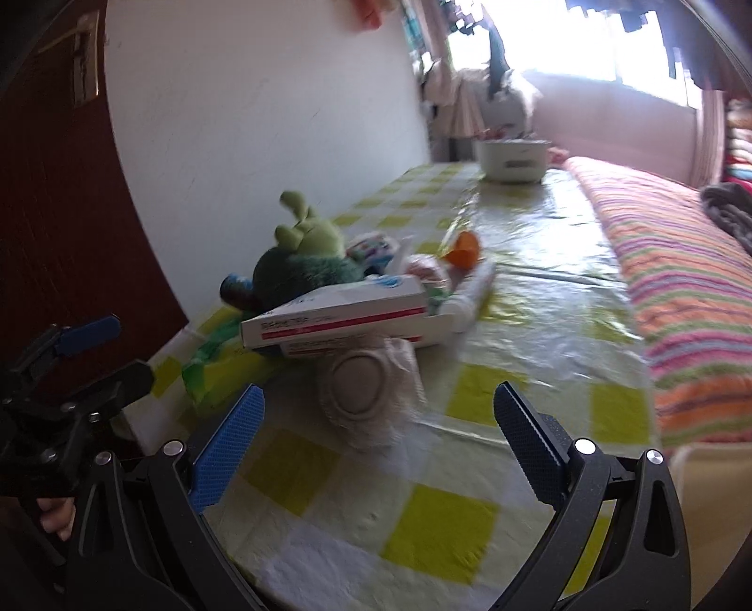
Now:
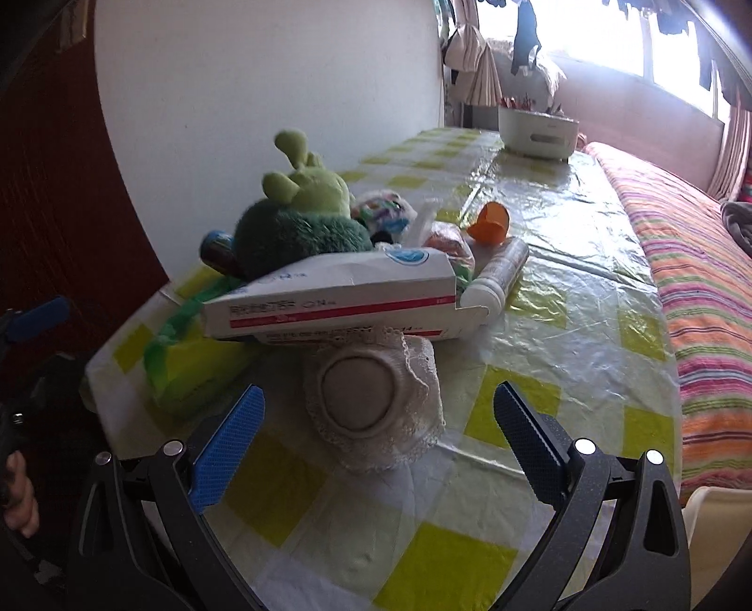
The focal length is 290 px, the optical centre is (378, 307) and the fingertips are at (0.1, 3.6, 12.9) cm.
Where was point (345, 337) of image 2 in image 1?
[346, 343]
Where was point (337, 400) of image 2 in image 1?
[343, 392]
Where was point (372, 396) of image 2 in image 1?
[368, 384]
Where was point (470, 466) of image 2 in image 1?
[452, 438]
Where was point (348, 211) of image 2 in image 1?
[344, 252]
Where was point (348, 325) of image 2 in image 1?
[348, 334]
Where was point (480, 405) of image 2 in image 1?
[459, 393]
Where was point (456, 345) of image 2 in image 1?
[438, 350]
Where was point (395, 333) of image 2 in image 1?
[383, 337]
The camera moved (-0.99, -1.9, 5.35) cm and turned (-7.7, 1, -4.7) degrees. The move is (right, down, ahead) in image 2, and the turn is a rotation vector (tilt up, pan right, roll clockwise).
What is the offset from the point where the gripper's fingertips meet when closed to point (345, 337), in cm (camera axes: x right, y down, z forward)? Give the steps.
In image 1: (346, 343)
Lens distortion: small
Without the rotation = (346, 343) rotated by (7.7, -1, 4.7) degrees = (340, 301)
Parallax in y = 301 - 337 = -36 px
Pixels from centre = 301 - 307 = -6 px
Depth = (focal length * move down - pixels from centre * move ahead) / parallax = (290 * (-1.9) - (-6) * 5.35) / (-36) = (-551 - (-32.1)) / (-36) = -518.9 / (-36) = 14.4 cm
Right of the camera = (x - centre x) * depth / focal length = (345 - 378) * 14.4 / 290 = -1.6 cm
Down from the camera = (y - centre y) * depth / focal length = (337 - 307) * 14.4 / 290 = 1.5 cm
Offset = (right, down, depth) - fingertips = (-1.6, 1.5, 14.4) - (0.1, 3.6, 12.9) = (-1.7, -2.1, 1.5) cm
If I closed now, would that point be between the fingertips? no
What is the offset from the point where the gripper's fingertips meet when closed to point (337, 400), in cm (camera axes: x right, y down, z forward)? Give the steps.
In image 1: (343, 392)
Lens distortion: small
Without the rotation = (343, 392) rotated by (7.7, -1, 4.7) degrees = (334, 348)
Parallax in y = 348 - 400 = -52 px
Pixels from centre = 348 - 307 = 41 px
Depth = (focal length * move down - pixels from centre * move ahead) / parallax = (290 * (-1.9) - 41 * 5.35) / (-52) = (-551 - 219.35) / (-52) = -770.35 / (-52) = 14.8 cm
Right of the camera ≈ -2.2 cm
Down from the camera ≈ 4.9 cm
Offset = (right, down, depth) - fingertips = (-2.2, 4.9, 14.8) - (0.1, 3.6, 12.9) = (-2.3, 1.3, 1.9) cm
If I closed now, would that point be between the fingertips? maybe
